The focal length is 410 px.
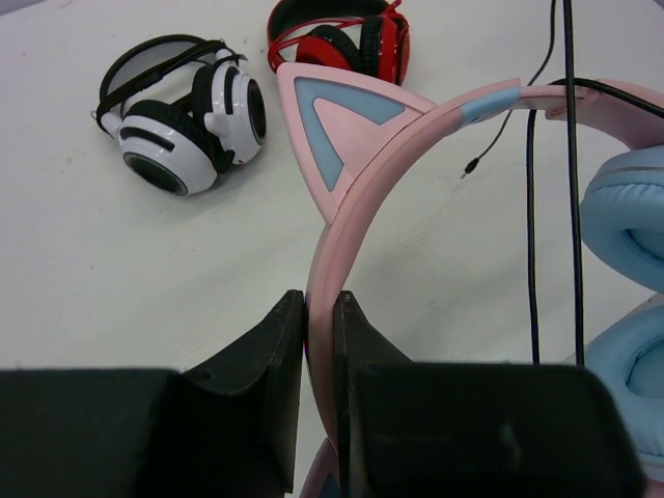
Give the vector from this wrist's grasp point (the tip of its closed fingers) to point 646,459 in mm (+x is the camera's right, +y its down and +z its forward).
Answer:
(129, 65, 9)

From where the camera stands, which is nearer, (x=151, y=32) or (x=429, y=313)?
(x=429, y=313)

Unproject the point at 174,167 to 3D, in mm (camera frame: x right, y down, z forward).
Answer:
(-144, -78, 363)

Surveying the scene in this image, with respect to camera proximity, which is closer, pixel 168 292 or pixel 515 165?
pixel 168 292

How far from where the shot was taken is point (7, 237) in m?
0.409

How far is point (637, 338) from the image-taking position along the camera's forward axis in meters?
0.191

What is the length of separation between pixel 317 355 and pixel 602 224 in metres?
0.132

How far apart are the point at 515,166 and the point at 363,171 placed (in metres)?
0.407

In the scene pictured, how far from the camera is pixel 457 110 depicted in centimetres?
12.6

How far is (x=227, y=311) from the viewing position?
0.398m

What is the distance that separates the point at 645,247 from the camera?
0.166m

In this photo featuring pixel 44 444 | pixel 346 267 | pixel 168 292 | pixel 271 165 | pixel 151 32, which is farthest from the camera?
pixel 151 32

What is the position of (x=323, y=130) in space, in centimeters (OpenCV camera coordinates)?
(-0.4, -3.9, 12.8)

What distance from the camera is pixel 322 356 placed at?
0.413 feet

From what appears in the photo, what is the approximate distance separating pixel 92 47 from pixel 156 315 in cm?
35.2

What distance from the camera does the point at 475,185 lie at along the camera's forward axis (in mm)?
458

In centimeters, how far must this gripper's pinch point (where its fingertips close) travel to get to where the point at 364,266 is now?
27.3

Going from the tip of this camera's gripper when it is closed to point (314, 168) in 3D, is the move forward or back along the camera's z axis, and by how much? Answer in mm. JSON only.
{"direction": "back", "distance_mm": 22}

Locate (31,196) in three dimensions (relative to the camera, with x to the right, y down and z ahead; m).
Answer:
(-0.322, -0.061, 0.425)

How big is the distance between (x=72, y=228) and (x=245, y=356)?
1.375 ft

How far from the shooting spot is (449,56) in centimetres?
51.6

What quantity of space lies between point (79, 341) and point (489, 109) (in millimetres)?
406

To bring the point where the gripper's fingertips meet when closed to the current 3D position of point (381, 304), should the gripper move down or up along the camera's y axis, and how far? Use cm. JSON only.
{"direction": "down", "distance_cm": 3.4}

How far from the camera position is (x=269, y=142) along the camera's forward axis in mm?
461

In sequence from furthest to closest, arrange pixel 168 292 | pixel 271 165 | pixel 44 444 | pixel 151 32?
pixel 151 32
pixel 271 165
pixel 168 292
pixel 44 444

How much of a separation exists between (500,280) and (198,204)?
329 mm

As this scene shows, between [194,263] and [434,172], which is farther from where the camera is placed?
[434,172]
